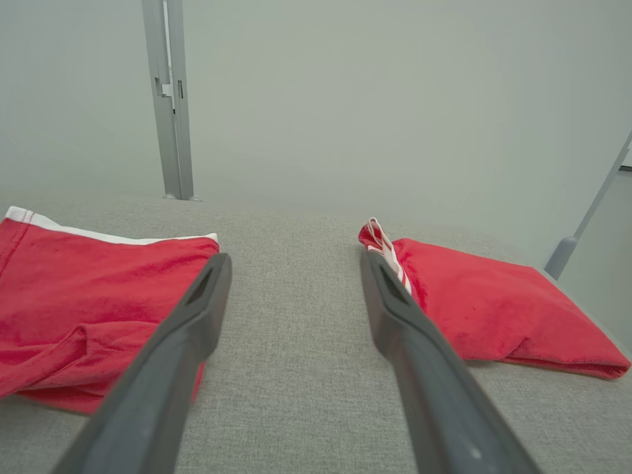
Could you estimate how far the spot at pixel (609, 406) is from the camera (m)? About 0.262 m
Estimate how far the spot at pixel (542, 437) lies from the spot at pixel (404, 340) in the physical scene. [m] About 0.230 m
Which object lies further away from the lens, the spot at pixel (457, 107) or the spot at pixel (19, 320)? The spot at pixel (457, 107)
camera distance: the spot at pixel (404, 340) less than the spot at pixel (131, 30)? True or false? True
Say the depth of the spot at pixel (295, 129). [m] About 0.705 m
From where this photo was taken, how far away is the spot at pixel (542, 437) (m)? About 0.229 m
